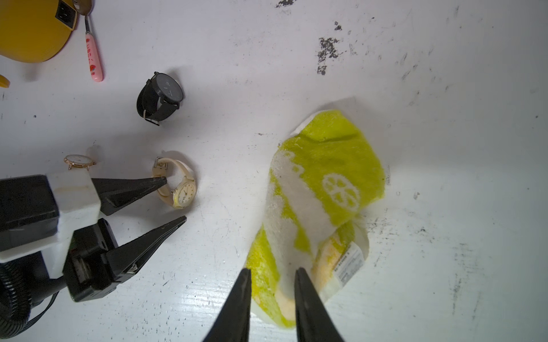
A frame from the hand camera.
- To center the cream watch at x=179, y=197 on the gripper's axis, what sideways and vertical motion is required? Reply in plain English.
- In the gripper's own frame, pointing the fingers straight at the cream watch at x=179, y=197 calls for a shift of 117 mm to the left and 49 mm down.
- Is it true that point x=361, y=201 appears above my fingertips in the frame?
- Yes.
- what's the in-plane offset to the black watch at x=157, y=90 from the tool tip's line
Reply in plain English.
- Just 149 mm to the left and 62 mm up.
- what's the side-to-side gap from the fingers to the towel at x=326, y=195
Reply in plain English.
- 42 mm to the right or so.
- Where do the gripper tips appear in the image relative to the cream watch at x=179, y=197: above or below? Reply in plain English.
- In the image, the gripper tips are below the cream watch at x=179, y=197.
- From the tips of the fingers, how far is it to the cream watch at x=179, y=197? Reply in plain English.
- 186 mm, roughly.
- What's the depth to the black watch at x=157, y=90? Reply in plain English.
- 245 mm.
